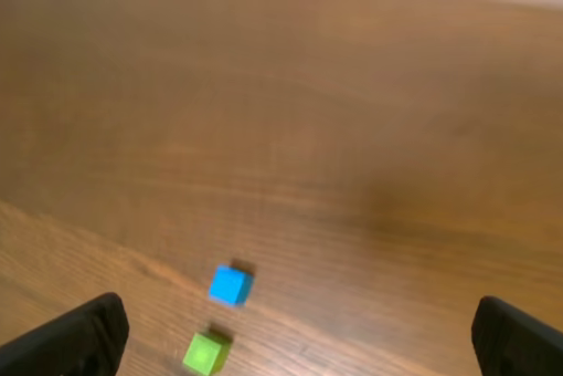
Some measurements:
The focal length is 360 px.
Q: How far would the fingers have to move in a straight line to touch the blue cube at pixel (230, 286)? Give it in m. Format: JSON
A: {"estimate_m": 0.228}
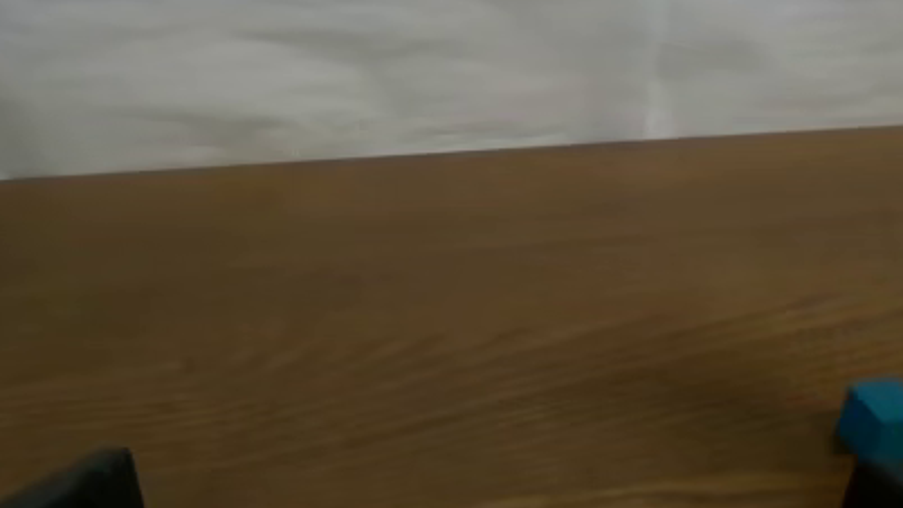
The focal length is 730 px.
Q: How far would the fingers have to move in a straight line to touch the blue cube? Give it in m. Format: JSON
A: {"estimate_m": 0.293}
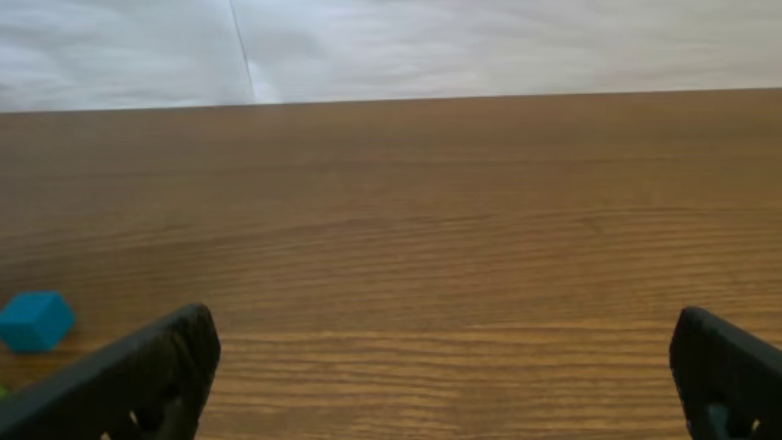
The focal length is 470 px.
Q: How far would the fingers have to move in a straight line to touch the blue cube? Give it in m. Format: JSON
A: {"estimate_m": 0.332}
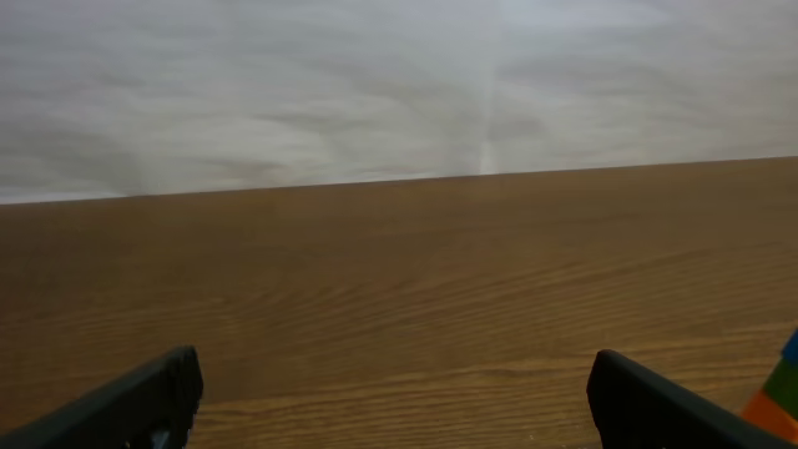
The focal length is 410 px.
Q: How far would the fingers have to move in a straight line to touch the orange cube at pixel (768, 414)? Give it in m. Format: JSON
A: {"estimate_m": 0.253}
